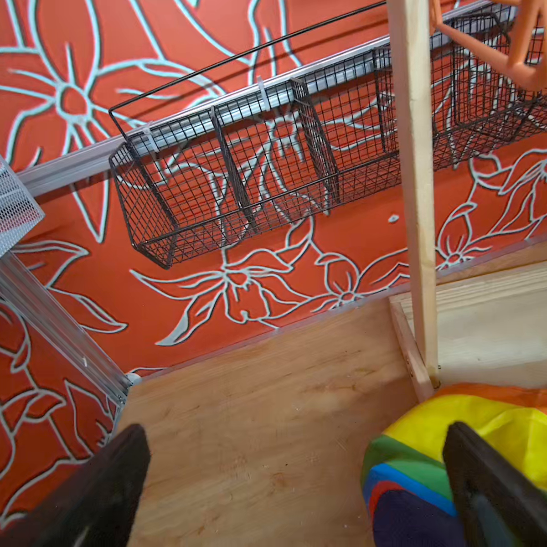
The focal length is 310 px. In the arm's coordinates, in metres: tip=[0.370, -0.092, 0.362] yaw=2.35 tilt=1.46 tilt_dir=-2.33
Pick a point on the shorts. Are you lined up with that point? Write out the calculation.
Shorts: at (537, 450)
Going straight down, the gripper lands: below the picture
Gap right in the picture ≈ 0.141 m
Gap up in the picture ≈ 0.070 m
Picture right, in the arm's axes = (cos(yaw), sin(yaw)) = (cos(2.35), sin(2.35)) = (-0.703, 0.711)
Picture up, in the arm's axes = (-sin(yaw), cos(yaw)) = (-0.711, -0.703)
Move = gap right × picture right + gap up × picture up = 0.141 × (-0.703, 0.711) + 0.070 × (-0.711, -0.703) = (-0.149, 0.051) m
New position = tip + move = (0.370, -0.092) + (-0.149, 0.051) = (0.221, -0.041) m
Distance to move = √((-0.149)² + 0.051²) = 0.157 m
Lined up (within 0.02 m)? 0.157 ≥ 0.02, so no
